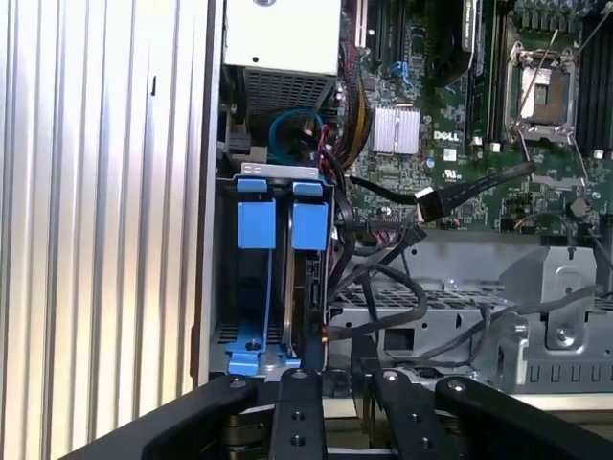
farther from camera: the spot at (510, 58) than the spot at (594, 276)?

yes

quick check: the spot at (348, 149) or the spot at (552, 106) closer to cam?

spot at (348, 149)

Estimate how far from the lens the spot at (501, 95) is. Report lengths in millimetres.

372

Depth of the spot at (168, 175) from the viewer in millimetres?

359

What distance is the spot at (70, 33) from the camera at in millimetres?

342

